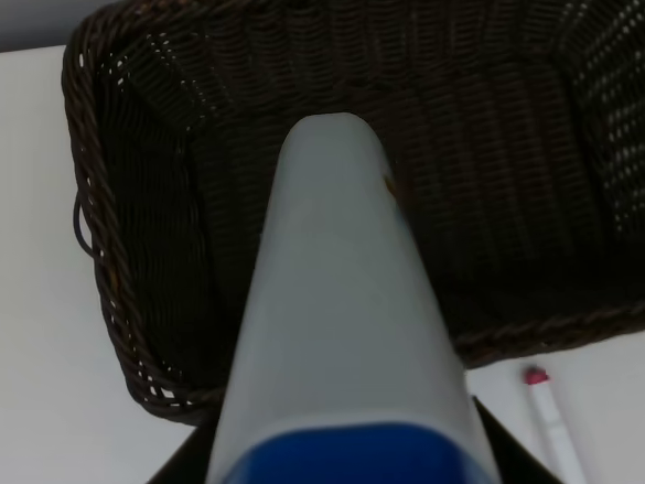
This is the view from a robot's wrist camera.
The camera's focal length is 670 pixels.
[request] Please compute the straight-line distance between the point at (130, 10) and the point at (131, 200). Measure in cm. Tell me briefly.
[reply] distance from the point at (130, 10) to the point at (131, 200) is roughly 9.0 cm
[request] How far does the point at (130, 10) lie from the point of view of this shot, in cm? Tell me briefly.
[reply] The point at (130, 10) is at a depth of 32.3 cm.
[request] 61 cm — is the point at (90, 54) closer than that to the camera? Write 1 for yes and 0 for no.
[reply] 1
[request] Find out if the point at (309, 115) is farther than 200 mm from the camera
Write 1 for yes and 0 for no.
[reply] 1
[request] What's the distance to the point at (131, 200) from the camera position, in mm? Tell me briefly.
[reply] Measured from the camera, the point at (131, 200) is 333 mm away.
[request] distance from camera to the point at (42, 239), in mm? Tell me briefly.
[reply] From where the picture was taken, the point at (42, 239) is about 403 mm away.
